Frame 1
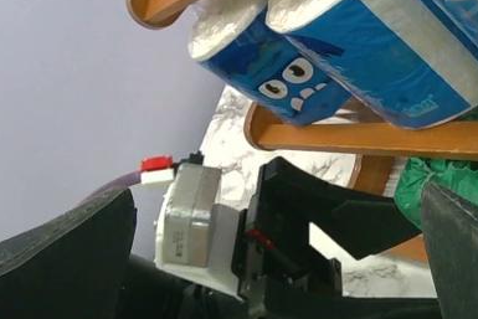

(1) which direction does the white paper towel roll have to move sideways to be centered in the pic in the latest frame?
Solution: left
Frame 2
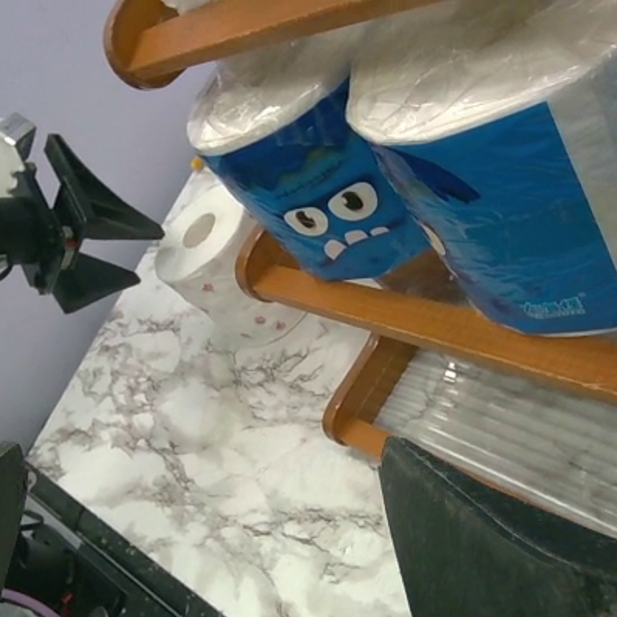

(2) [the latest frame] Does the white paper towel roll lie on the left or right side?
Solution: left
